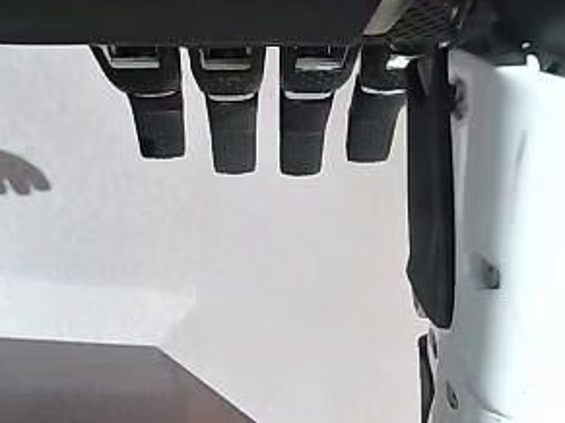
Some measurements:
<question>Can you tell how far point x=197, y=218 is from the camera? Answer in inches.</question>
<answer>33.3 inches.</answer>
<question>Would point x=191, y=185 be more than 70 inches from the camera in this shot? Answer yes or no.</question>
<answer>No.</answer>
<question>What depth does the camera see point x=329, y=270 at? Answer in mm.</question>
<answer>985 millimeters.</answer>
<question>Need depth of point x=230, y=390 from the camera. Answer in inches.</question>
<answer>34.8 inches.</answer>
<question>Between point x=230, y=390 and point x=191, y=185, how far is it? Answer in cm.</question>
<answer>29.4 centimeters.</answer>
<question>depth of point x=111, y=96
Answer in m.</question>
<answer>0.773 meters.</answer>
